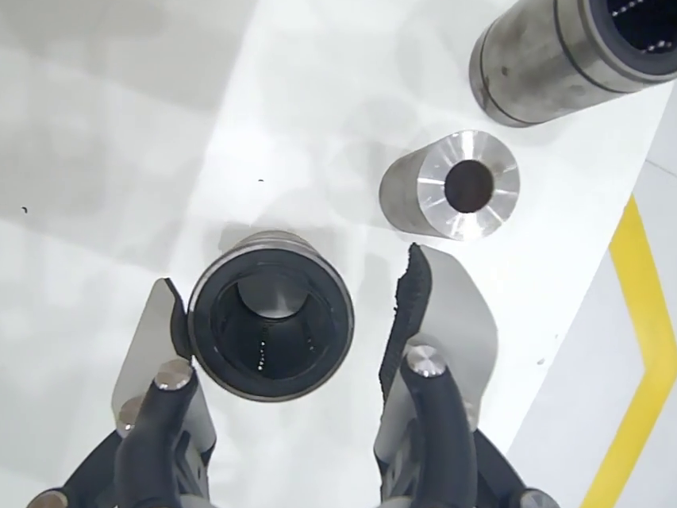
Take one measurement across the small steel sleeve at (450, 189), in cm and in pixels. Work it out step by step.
Real size ~ 3.6 cm
Edges: (430, 143), (473, 240)
Apparent size = sqrt((473 - 430)**2 + (240 - 143)**2) = 106 px
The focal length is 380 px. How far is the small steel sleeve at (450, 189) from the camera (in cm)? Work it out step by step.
Depth = focal length * real size / apparent size = 380 * 3.6 / 106 = 12.9 cm
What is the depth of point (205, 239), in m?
0.174
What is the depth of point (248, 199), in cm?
17.2
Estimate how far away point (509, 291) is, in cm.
18.7
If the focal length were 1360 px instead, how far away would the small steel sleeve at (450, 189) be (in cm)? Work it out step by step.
Depth = focal length * real size / apparent size = 1360 * 3.6 / 106 = 46.2 cm
